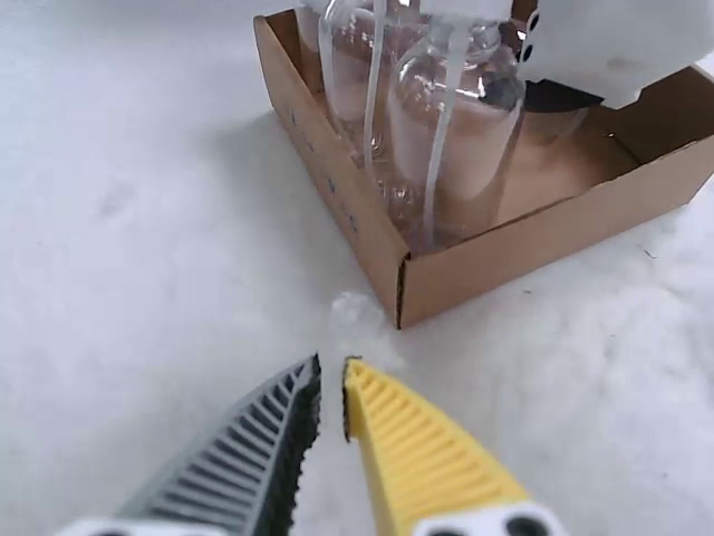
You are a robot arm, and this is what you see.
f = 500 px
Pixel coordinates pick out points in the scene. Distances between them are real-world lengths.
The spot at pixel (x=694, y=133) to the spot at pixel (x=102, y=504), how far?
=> 308 mm.
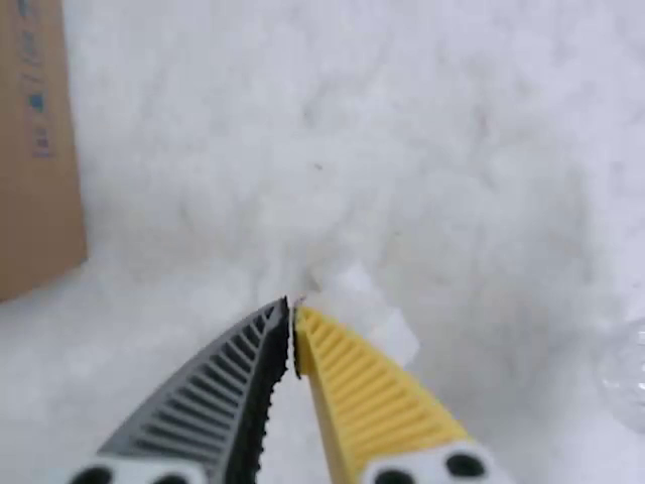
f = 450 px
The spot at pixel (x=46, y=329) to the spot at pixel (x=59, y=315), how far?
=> 7 mm.
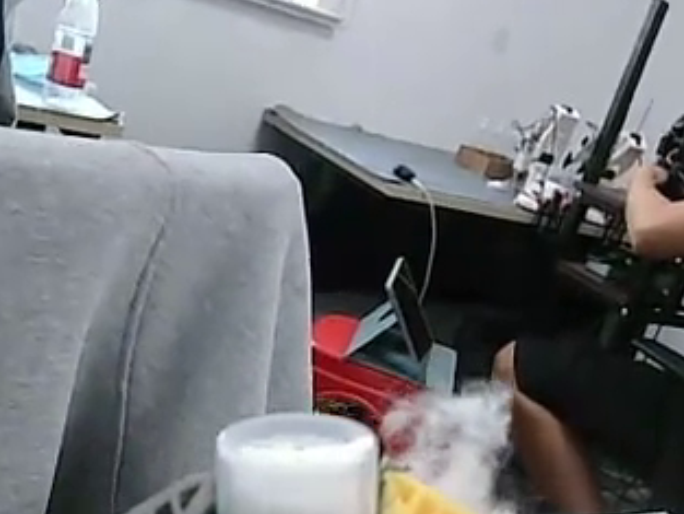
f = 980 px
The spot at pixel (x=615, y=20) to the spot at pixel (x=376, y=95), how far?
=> 755 mm.
